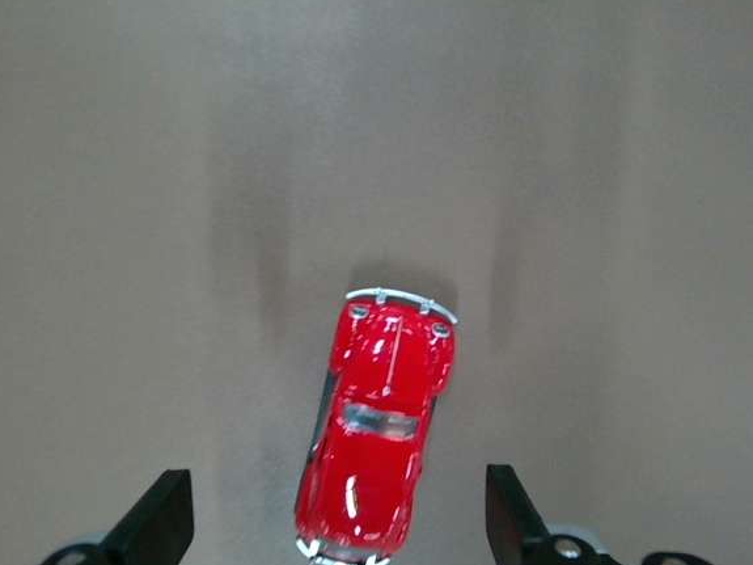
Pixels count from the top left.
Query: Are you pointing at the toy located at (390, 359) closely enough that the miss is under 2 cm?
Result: no
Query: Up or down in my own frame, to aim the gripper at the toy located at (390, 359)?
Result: up
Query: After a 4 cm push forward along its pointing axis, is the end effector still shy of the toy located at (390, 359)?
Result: no
